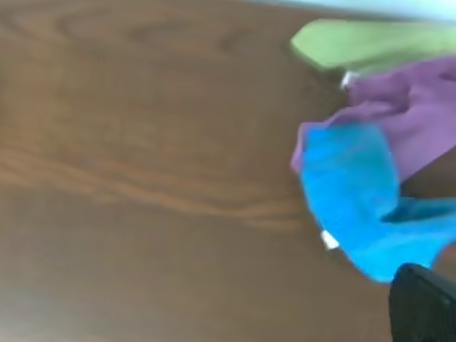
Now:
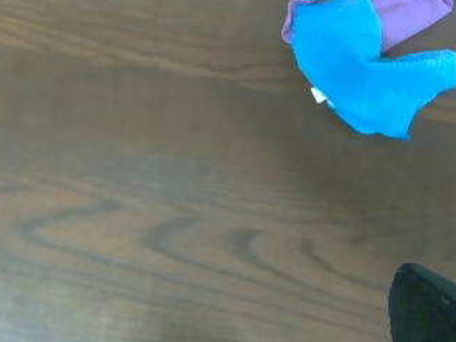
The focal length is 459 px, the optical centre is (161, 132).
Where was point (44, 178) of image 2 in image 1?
[45, 336]
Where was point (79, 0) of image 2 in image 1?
[81, 127]
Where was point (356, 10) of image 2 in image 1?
[370, 159]
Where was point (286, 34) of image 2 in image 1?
[296, 165]
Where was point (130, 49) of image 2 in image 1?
[133, 185]
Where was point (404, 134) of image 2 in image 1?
hidden
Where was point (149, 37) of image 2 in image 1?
[153, 169]
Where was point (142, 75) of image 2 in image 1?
[146, 214]
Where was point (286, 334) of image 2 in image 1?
out of view
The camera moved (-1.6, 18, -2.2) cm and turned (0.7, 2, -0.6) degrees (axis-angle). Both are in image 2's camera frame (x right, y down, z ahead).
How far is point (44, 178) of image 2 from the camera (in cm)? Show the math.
Same point in image 1: (45, 336)
Lens distortion: small
Without the rotation = (45, 336) rotated by (-0.7, -2, 0.6) degrees = (25, 343)
Disparity in y = 343 - 178 = 165 px
Pixels from centre = 343 - 132 = 211 px
Depth = (focal length * move down - pixels from centre * move ahead) / disparity = (459 * 18 - 211 * (-2.2)) / 165 = (8262 - (-464.2)) / 165 = 8726.2 / 165 = 52.9 cm
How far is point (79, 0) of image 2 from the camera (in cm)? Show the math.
Same point in image 1: (81, 127)
Lens distortion: small
Without the rotation = (81, 127) rotated by (-0.7, -2, 0.6) degrees = (64, 132)
Disparity in y = 132 - 0 = 132 px
Pixels from centre = 132 - 132 = 0 px
Depth = (focal length * move down - pixels from centre * move ahead) / disparity = (459 * 18 - 0 * (-2.2)) / 132 = (8262 - 0) / 132 = 8262 / 132 = 62.6 cm
